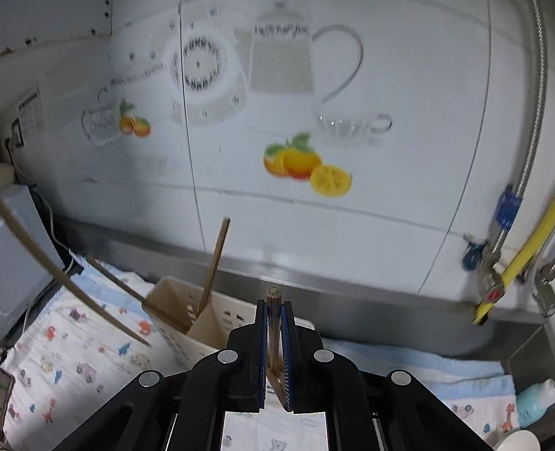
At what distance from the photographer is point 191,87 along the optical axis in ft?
0.813

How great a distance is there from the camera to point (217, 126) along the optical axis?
0.880 ft

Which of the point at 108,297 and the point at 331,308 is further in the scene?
the point at 108,297

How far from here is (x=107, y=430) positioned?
1.49 inches

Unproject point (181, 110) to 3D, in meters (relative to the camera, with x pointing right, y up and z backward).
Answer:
(-0.114, 0.142, -0.267)

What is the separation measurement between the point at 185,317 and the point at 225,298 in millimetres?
96

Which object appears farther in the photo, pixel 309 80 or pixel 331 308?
pixel 331 308

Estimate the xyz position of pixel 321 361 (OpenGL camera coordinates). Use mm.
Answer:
(15, -44, -73)

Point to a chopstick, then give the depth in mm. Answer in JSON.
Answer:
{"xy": [216, 253], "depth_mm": 254}

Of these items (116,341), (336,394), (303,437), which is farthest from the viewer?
(116,341)

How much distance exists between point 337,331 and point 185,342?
0.231 metres

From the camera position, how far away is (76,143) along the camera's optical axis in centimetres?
33.9

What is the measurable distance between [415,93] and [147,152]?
0.338 meters

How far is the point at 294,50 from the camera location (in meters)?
0.202

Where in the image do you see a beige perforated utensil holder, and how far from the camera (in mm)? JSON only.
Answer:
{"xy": [177, 315], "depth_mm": 310}

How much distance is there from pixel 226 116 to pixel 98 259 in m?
0.467

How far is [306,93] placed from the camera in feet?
0.738

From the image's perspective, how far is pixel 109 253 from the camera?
0.443 metres

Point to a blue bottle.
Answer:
[537, 402]

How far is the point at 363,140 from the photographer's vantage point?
0.767 ft
